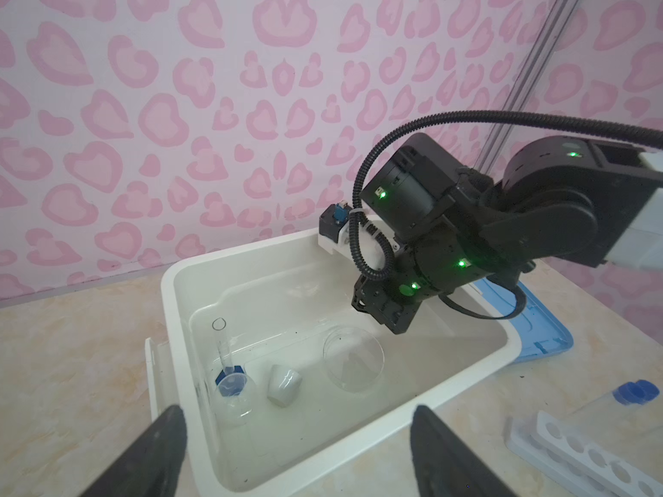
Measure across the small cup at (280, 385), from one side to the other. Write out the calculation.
True span ≈ 4.4 cm
Edges: (268, 382), (298, 391)
Apparent span = sqrt((298 - 268)^2 + (391 - 382)^2) = 31 px
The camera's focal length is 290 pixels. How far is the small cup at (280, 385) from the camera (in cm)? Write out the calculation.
Distance = focal length * true span / apparent span = 290 * 4.4 / 31 = 41.2 cm
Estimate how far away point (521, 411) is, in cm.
41.7
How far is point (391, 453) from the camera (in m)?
0.363
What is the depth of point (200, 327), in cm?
37.1
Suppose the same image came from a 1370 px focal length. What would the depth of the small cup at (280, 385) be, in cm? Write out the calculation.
Distance = focal length * true span / apparent span = 1370 * 4.4 / 31 = 194.5 cm
